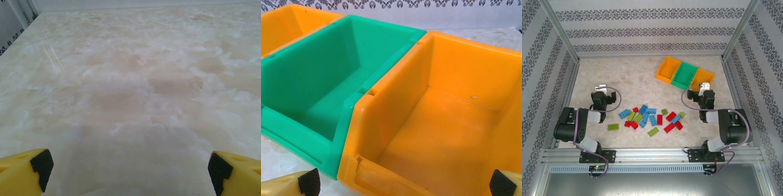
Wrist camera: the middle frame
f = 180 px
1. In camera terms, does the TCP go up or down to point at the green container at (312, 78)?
up
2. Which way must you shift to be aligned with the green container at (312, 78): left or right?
left
